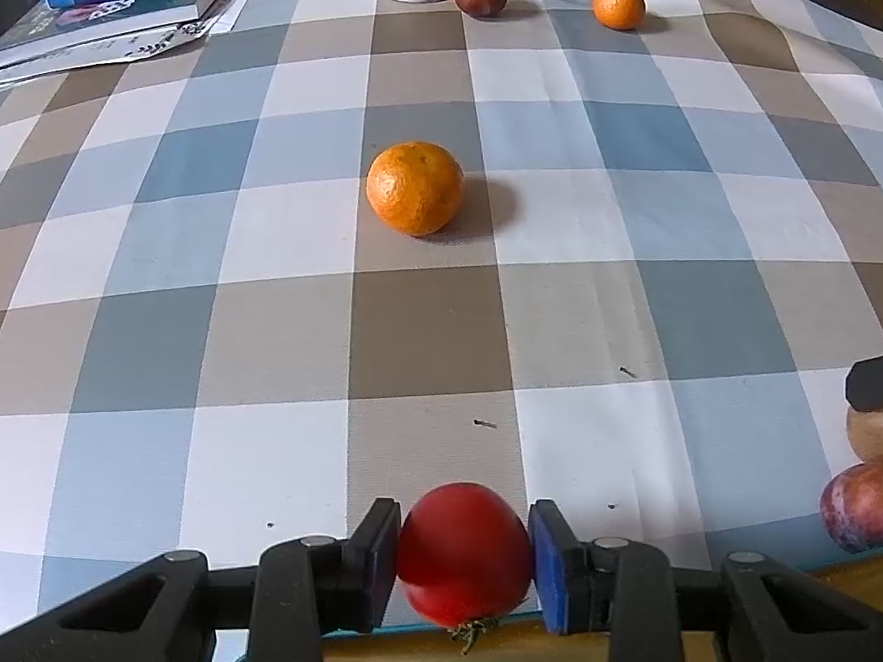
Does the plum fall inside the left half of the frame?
no
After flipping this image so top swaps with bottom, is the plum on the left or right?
right
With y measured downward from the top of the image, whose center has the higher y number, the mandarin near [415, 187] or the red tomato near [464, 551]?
the red tomato
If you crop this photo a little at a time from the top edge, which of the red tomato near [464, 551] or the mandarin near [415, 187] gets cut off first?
the mandarin
